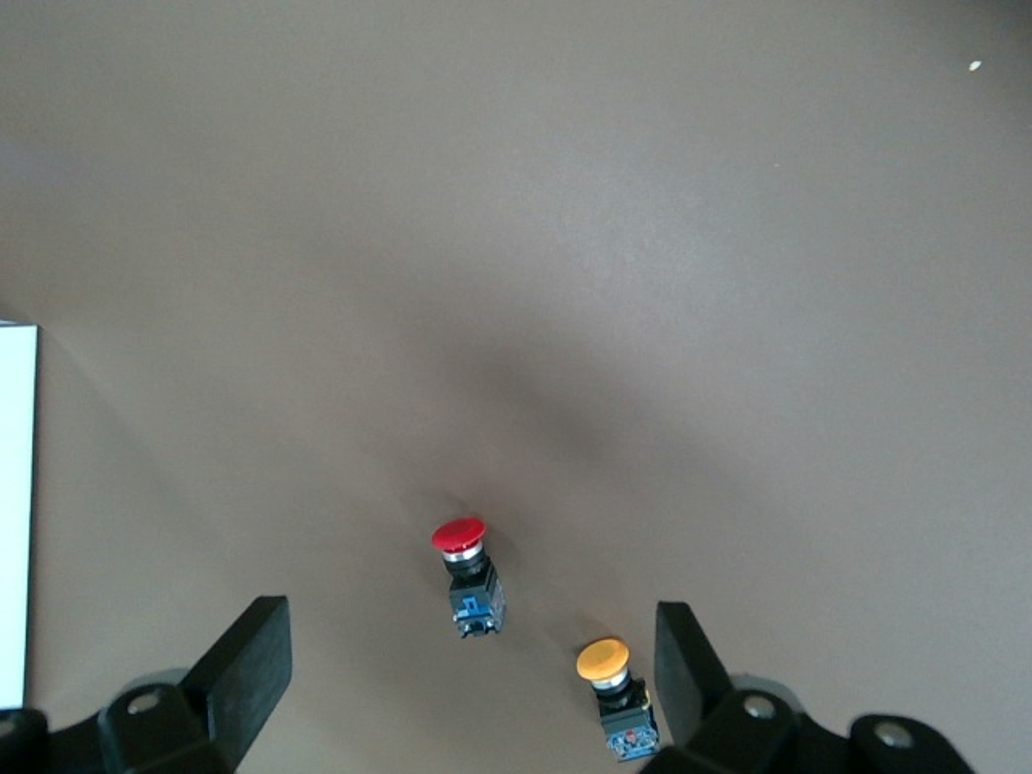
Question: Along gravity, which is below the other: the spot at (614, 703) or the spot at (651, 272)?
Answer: The spot at (651, 272)

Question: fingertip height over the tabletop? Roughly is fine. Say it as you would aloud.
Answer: Twenty-eight centimetres

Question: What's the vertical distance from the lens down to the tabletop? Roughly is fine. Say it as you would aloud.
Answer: Forty-three centimetres

